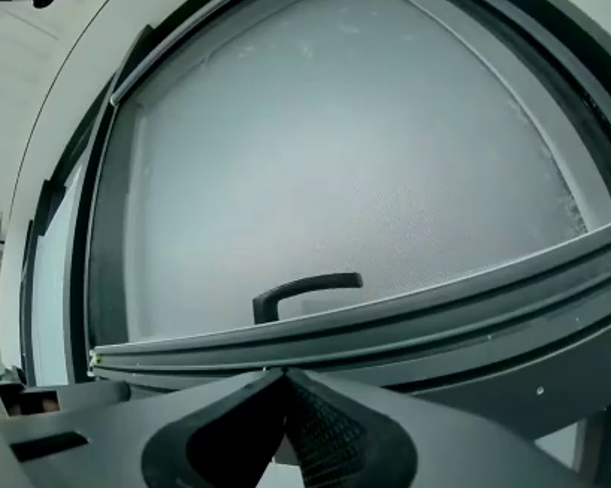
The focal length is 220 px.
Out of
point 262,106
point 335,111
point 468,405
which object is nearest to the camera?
point 468,405

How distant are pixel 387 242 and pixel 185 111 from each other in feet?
1.799

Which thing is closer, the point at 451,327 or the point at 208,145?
the point at 451,327

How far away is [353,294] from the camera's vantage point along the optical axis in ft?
0.800

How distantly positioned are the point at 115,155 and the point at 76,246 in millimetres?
272

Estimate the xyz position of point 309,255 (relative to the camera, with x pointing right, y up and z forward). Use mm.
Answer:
(6, -14, 274)

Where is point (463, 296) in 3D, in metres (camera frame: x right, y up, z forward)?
(0.113, -0.036, 0.143)

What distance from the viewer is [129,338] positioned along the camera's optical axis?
0.377m

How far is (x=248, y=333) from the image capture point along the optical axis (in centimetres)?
19.7

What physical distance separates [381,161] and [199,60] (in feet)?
2.047

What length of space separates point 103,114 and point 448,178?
2.874 ft

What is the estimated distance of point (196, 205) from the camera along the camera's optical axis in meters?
0.372

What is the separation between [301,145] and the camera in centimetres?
31.4

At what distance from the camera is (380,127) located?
0.901 feet

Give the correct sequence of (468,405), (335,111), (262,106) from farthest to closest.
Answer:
(262,106) > (335,111) > (468,405)

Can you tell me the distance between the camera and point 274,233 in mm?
300

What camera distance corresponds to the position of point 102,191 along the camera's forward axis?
420 mm

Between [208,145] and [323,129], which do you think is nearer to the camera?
[323,129]

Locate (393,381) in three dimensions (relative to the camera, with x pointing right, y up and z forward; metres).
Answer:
(0.066, -0.099, 0.144)

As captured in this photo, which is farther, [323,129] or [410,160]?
[323,129]

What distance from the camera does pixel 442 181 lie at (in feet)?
0.766

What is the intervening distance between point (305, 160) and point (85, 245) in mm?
510

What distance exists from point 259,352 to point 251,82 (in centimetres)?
47.6
